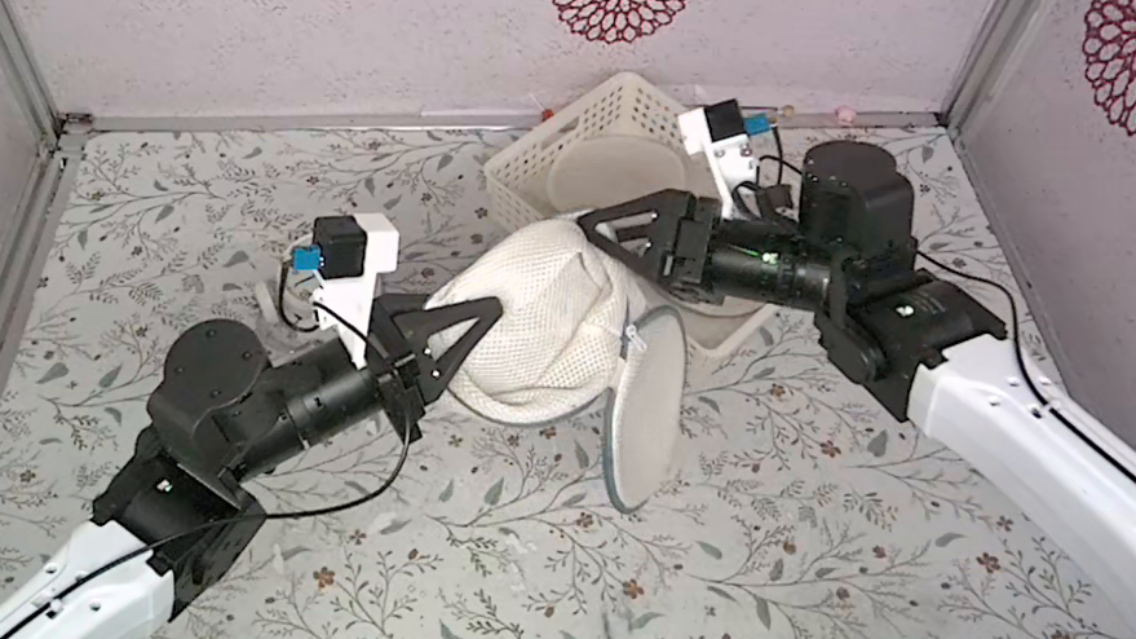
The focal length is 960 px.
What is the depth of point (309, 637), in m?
0.840
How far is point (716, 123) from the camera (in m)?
0.715
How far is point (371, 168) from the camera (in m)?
1.192
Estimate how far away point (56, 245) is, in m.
1.116
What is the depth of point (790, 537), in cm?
89.6
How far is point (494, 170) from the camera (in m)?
1.089
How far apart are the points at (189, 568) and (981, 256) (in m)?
0.946
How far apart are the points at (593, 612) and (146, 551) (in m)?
0.461
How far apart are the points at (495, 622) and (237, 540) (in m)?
0.355
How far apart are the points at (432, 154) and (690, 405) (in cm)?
44.5
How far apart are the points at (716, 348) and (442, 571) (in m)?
0.332
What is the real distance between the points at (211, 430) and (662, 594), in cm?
51.1
